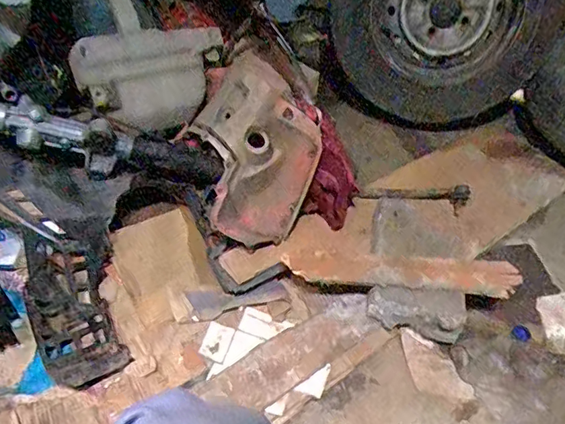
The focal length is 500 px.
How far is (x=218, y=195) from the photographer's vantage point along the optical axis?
926 millimetres

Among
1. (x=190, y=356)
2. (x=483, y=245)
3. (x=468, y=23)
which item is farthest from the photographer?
(x=468, y=23)

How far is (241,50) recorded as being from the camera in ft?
3.24

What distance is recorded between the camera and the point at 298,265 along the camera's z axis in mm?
878

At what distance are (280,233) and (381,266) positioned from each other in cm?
20.8

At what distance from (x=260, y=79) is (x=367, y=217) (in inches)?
14.11

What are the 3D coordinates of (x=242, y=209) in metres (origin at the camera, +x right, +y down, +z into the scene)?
(-0.077, -0.005, 0.950)

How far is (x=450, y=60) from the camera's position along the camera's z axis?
1.24 meters

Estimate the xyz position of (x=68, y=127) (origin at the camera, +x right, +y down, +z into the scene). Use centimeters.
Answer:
(-33.0, -13.0, 76.6)

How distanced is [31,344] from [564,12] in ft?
4.46

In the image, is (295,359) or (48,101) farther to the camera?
(295,359)

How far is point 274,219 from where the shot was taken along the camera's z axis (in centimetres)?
96.3

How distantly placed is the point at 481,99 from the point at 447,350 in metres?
0.71

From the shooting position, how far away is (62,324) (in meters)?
0.81

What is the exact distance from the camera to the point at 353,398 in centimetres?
81.9

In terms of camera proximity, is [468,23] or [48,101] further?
[468,23]

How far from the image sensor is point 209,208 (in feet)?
3.02

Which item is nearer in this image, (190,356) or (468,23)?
(190,356)

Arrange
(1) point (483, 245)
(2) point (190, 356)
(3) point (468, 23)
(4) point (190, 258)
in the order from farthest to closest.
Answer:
(3) point (468, 23)
(1) point (483, 245)
(4) point (190, 258)
(2) point (190, 356)

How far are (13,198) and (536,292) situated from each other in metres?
1.00

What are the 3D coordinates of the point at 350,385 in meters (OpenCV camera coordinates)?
(0.114, 0.289, 0.828)

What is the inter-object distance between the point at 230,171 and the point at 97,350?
0.38 metres

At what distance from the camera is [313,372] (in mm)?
811
